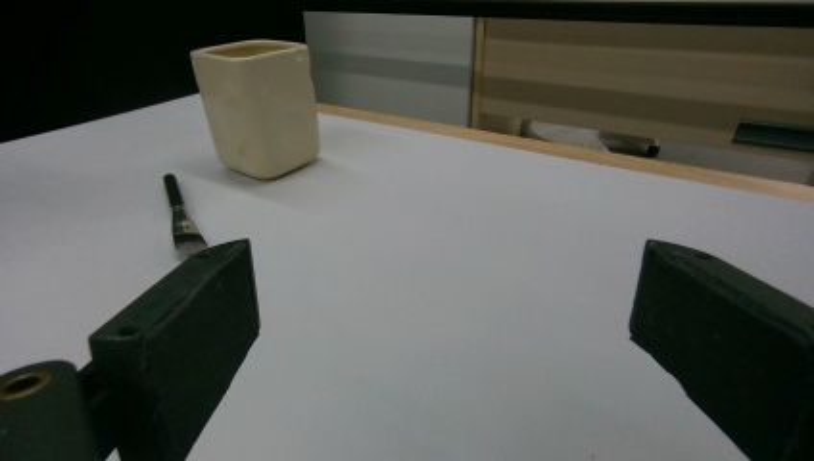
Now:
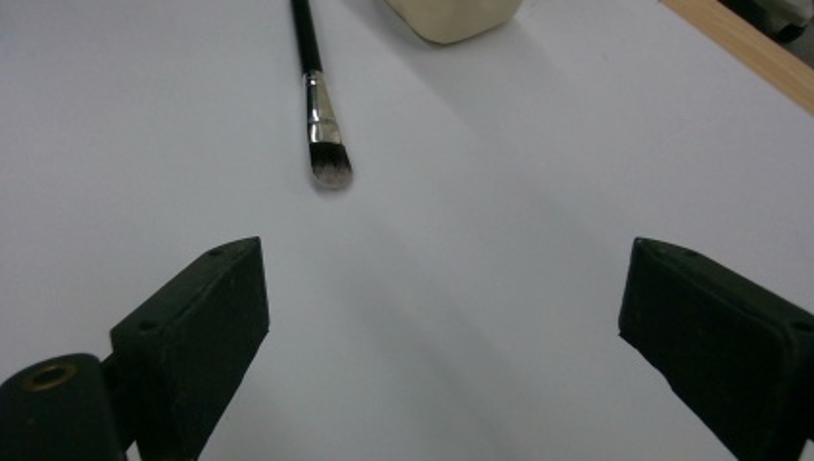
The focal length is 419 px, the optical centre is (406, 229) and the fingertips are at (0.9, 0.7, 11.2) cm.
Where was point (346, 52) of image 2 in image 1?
[203, 197]
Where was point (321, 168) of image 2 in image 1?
[181, 244]
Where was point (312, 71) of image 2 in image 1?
[177, 205]
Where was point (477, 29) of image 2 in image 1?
[293, 164]
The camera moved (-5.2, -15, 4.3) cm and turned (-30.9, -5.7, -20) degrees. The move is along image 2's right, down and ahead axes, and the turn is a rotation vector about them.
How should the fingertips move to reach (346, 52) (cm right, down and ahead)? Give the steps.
In image 1: (203, 197)
Lens distortion: small
Corrected for the turn = (203, 197) rotated by (30.9, 5.7, 20) degrees = (279, -139)
Shift in y = -139 - 52 = -191 px
Pixels from centre = -139 - 229 = -368 px
Depth = (focal length · move down - pixels from centre · move ahead) / shift = (419 · (-15) - (-368) · 4.3) / (-191) = (-6285 - (-1582.4)) / (-191) = -4702.6 / (-191) = 24.6 cm
Right of the camera = (x - centre x) · depth / focal length = (346 - 406) · 24.6 / 419 = -3.5 cm
Down from the camera = (y - centre y) · depth / focal length = (52 - 229) · 24.6 / 419 = -10.4 cm
Offset = (right, down, depth) - fingertips = (-3.5, -10.4, 24.6) - (0.9, 0.7, 11.2) = (-4.4, -11.1, 13.4) cm
Between the fingers? no
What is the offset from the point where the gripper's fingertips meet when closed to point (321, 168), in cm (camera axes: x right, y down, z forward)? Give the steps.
In image 1: (181, 244)
Lens distortion: small
Corrected for the turn = (181, 244) rotated by (30.9, 5.7, 20) degrees = (248, -80)
Shift in y = -80 - 168 = -248 px
Pixels from centre = -80 - 229 = -309 px
Depth = (focal length · move down - pixels from centre · move ahead) / shift = (419 · (-15) - (-309) · 4.3) / (-248) = (-6285 - (-1328.7)) / (-248) = -4956.3 / (-248) = 20.0 cm
Right of the camera = (x - centre x) · depth / focal length = (321 - 406) · 20.0 / 419 = -4.1 cm
Down from the camera = (y - centre y) · depth / focal length = (168 - 229) · 20.0 / 419 = -2.9 cm
Offset = (right, down, depth) - fingertips = (-4.1, -2.9, 20.0) - (0.9, 0.7, 11.2) = (-5.0, -3.6, 8.8) cm
Between the fingers? no
